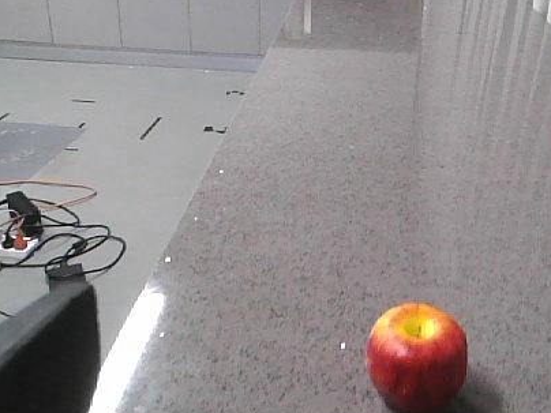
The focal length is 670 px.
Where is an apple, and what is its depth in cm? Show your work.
Position in the image: (416, 356)
Edges: (366, 359), (467, 359)
Span in pixels = 467 − 366 = 101 px
Physical span ≈ 7.1 cm
Depth = focal length × physical span / span in pixels = 670 × 7.1 / 101 = 47.1 cm
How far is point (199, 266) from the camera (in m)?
0.65
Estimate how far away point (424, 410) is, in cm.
46.6
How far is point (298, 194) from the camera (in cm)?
79.5
